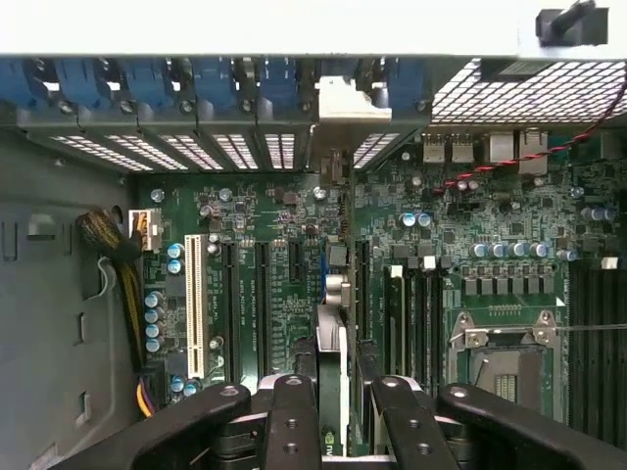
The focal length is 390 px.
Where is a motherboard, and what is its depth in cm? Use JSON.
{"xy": [454, 273], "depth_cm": 24.8}
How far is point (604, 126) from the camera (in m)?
0.219
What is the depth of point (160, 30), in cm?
9.0
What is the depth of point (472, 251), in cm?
24.4
